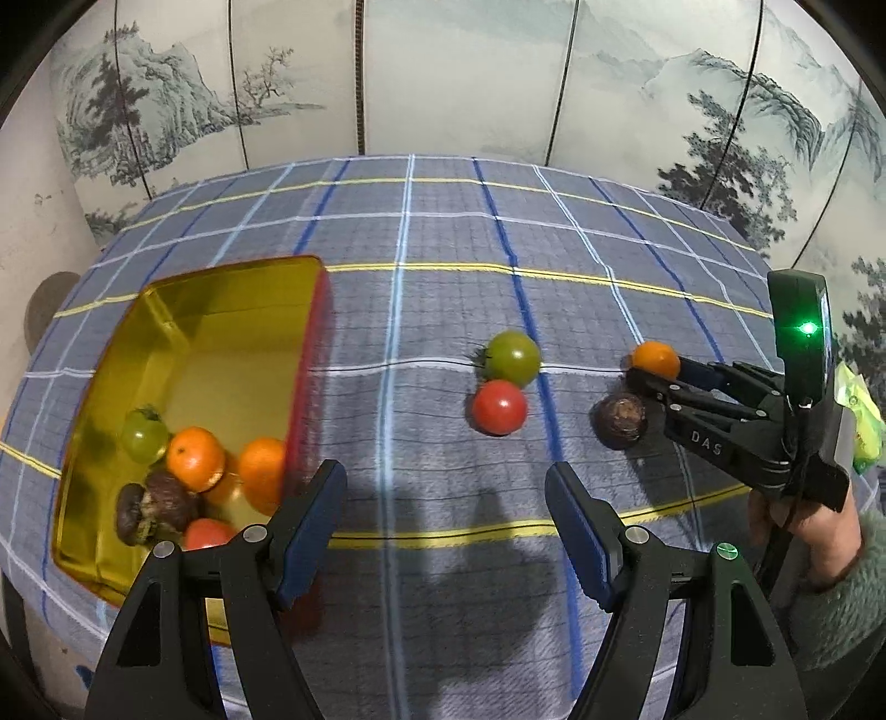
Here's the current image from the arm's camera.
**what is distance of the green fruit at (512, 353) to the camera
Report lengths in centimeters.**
19.8

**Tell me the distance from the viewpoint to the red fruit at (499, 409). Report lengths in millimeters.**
184

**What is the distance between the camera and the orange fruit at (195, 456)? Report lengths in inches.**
5.8

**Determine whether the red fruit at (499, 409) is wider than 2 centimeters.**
yes

